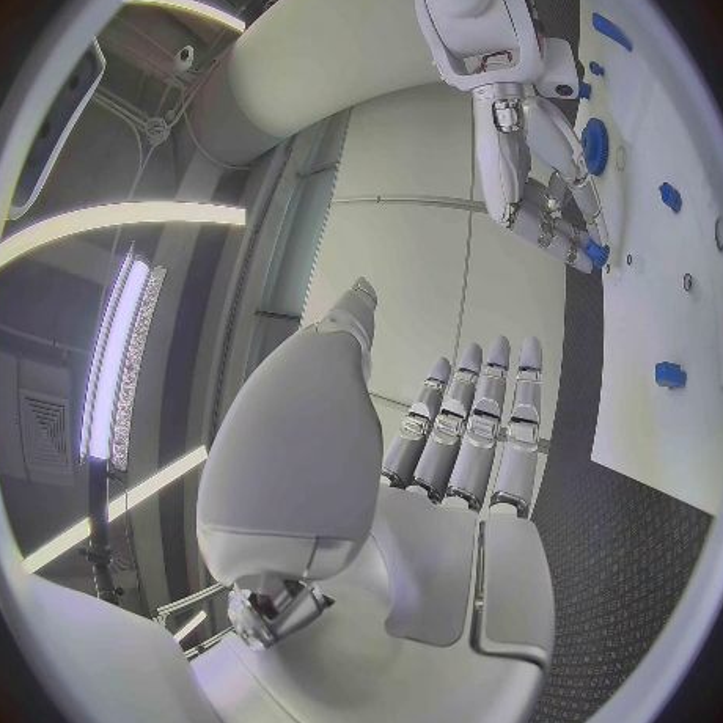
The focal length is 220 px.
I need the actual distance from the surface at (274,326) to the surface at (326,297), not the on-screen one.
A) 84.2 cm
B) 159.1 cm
A)
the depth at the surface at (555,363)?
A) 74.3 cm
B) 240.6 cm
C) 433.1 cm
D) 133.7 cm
A)
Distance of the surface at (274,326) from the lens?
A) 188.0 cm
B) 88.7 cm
A)
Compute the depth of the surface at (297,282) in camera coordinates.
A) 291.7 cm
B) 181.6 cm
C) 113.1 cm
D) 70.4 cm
B)
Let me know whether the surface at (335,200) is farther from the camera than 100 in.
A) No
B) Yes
A)
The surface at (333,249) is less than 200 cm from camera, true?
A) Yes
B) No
A)
